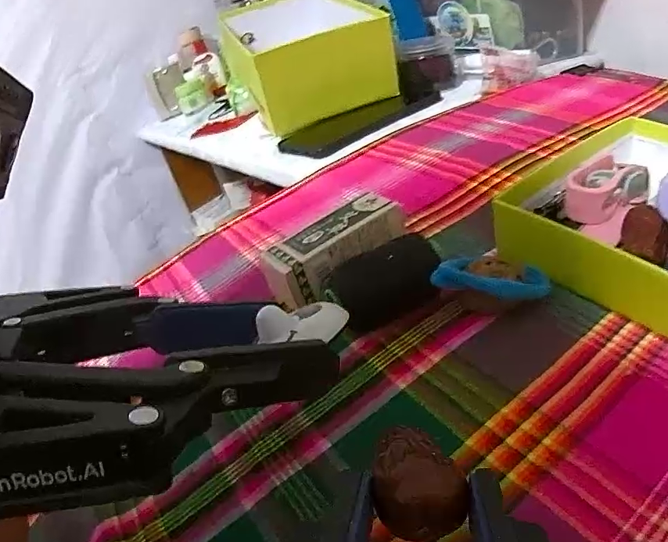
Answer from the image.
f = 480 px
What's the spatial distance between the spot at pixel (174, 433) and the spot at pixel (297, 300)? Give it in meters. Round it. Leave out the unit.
0.13

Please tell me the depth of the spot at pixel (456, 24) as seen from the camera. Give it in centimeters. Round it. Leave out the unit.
56

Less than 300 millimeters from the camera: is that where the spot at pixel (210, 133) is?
nope

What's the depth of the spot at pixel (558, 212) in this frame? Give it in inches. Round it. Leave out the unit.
8

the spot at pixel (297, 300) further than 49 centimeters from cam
nope

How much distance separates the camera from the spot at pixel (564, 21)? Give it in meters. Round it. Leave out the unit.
0.53

